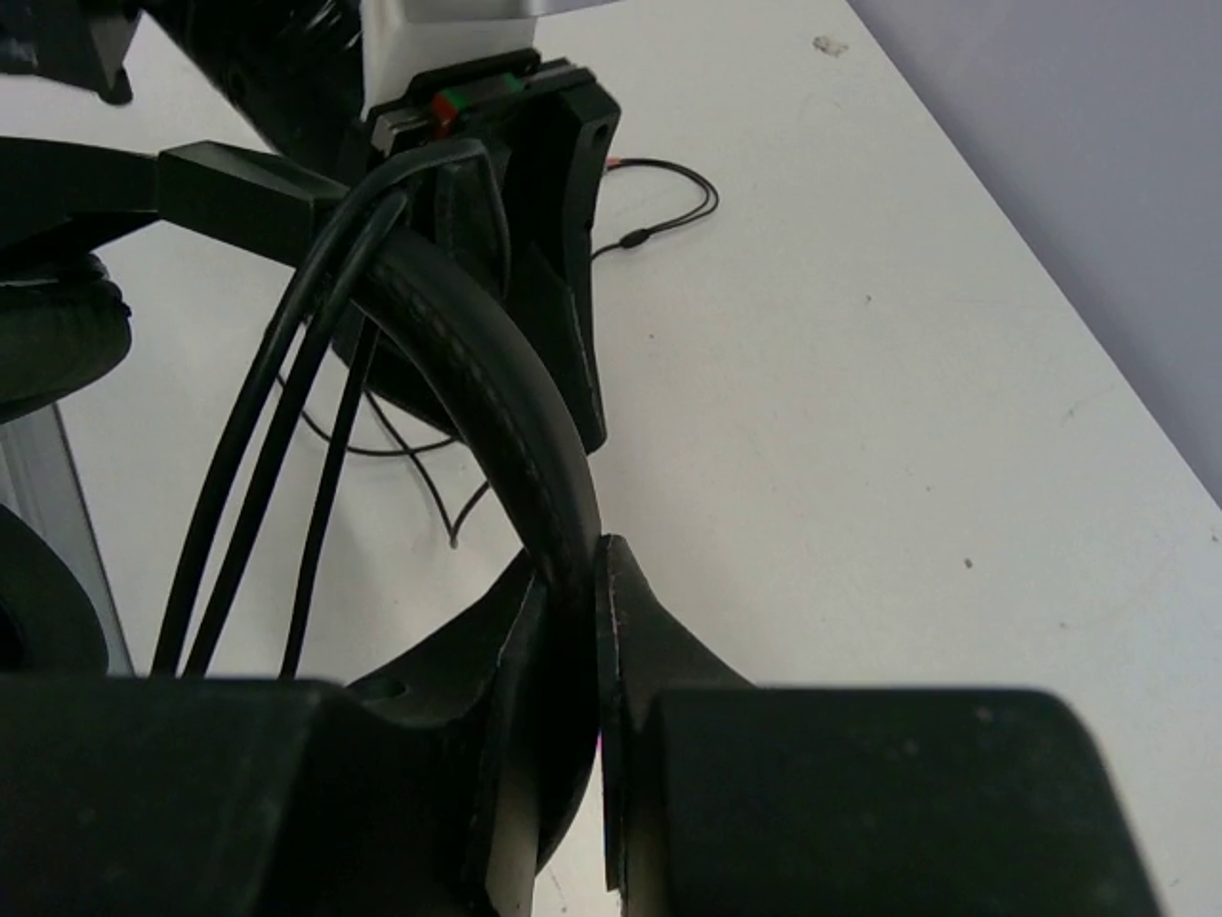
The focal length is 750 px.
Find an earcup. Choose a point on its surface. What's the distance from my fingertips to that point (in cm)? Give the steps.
Where the fingertips would meet: pixel (579, 553), depth ≈ 14.9 cm
Earcup: pixel (65, 329), depth ≈ 12.3 cm
Ahead = object depth − fingertip depth = 12.3 − 14.9 = -2.6 cm
Right of the fingertips ≈ -8.5 cm
Down from the fingertips ≈ -4.0 cm
Total distance = √(ahead² + right² + down²) = √((-2.6)² + (-8.5)² + (-4.0)²) = 9.7 cm
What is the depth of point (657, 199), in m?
0.565
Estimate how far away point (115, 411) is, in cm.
43.6
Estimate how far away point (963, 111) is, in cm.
64.1
